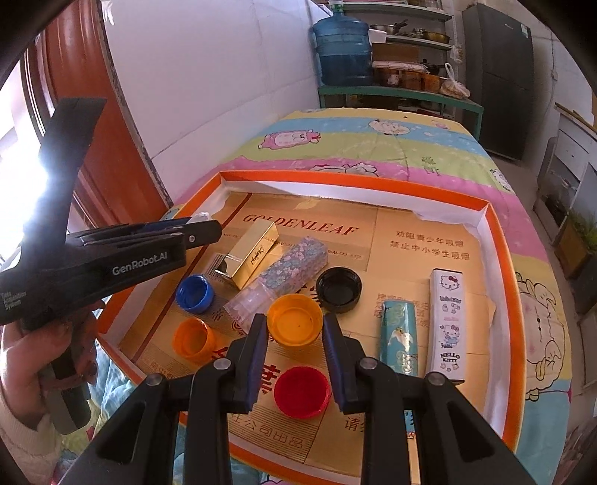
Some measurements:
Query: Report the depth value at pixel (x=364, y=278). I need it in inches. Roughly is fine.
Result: ~6 in
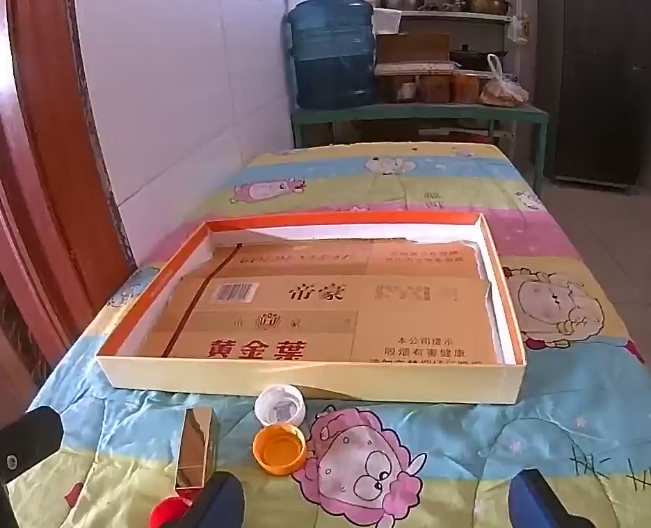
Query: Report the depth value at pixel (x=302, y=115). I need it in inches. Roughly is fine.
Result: ~52 in
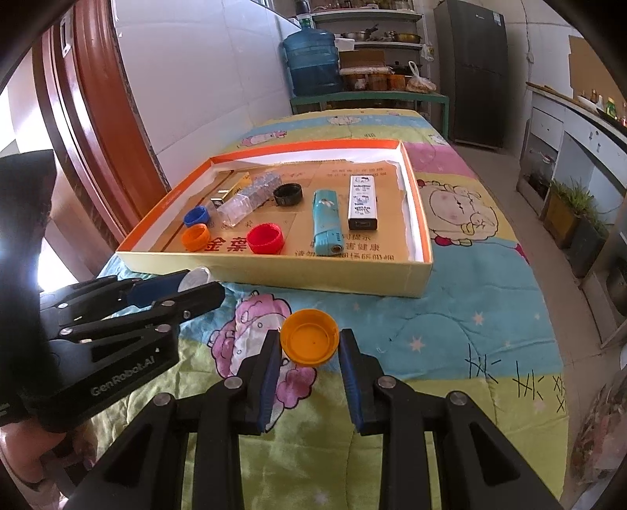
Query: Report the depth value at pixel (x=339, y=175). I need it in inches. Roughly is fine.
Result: ~11 in
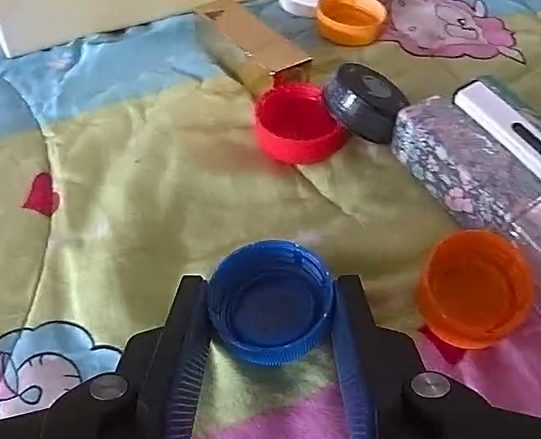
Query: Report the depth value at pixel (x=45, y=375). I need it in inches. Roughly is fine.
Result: ~5 in
